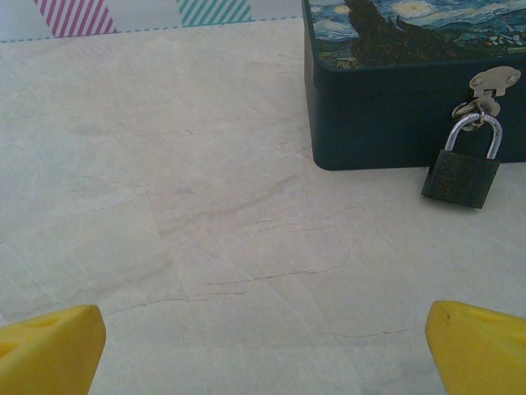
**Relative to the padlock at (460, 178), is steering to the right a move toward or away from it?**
toward

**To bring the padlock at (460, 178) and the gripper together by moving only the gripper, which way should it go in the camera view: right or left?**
right

